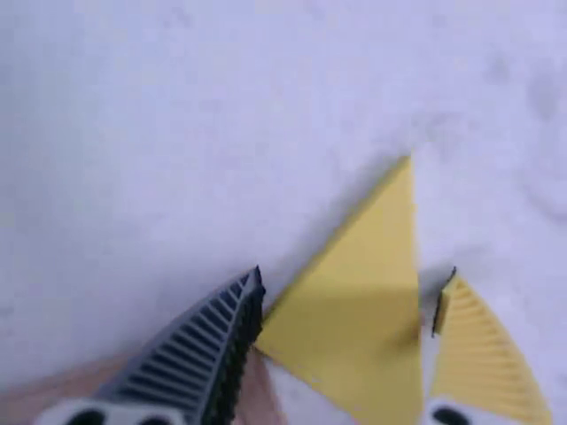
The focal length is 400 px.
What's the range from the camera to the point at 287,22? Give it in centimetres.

Close to 10.4 cm.

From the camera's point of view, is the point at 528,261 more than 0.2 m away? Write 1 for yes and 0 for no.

0

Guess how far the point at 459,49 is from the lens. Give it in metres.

The camera is 0.105 m from the point at 459,49.

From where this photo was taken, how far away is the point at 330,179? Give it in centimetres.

Around 11.7 cm.

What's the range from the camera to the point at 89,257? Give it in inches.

Roughly 4.9 in.

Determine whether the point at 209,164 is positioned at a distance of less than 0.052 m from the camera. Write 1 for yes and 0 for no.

0

